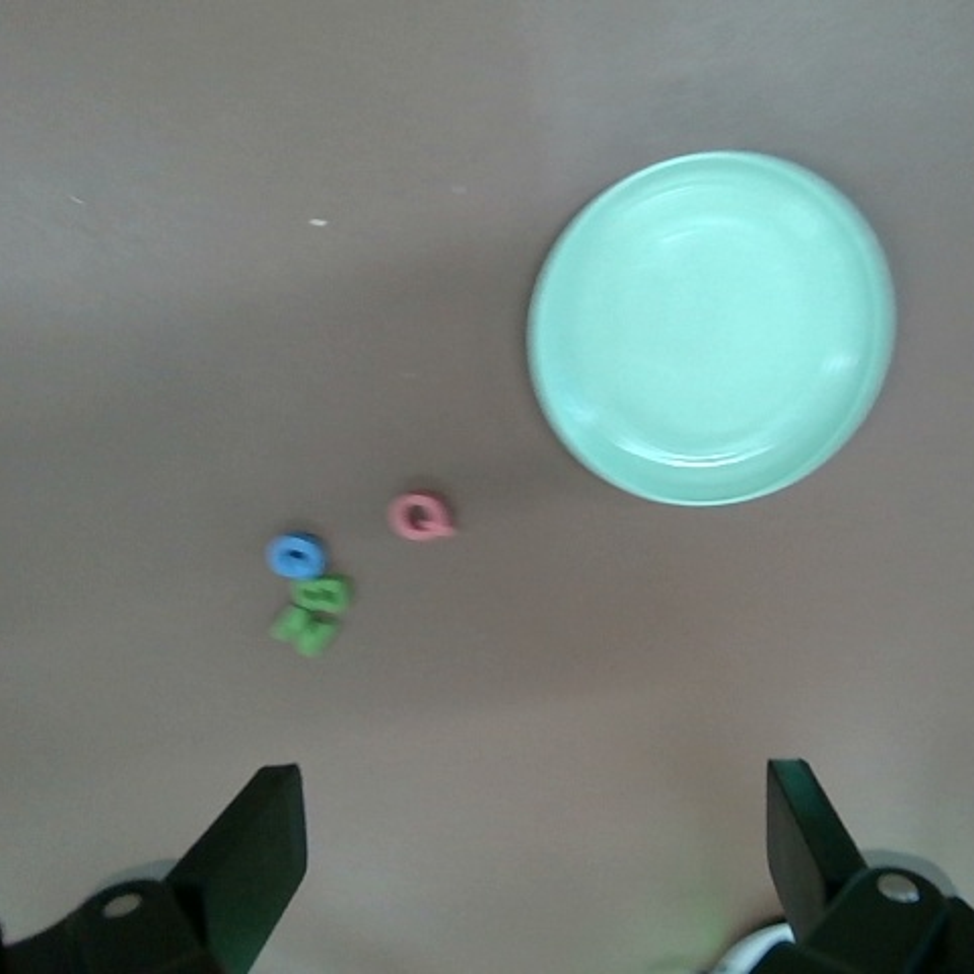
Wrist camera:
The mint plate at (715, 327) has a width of 20 centimeters.
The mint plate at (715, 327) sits 46 centimeters from the camera.
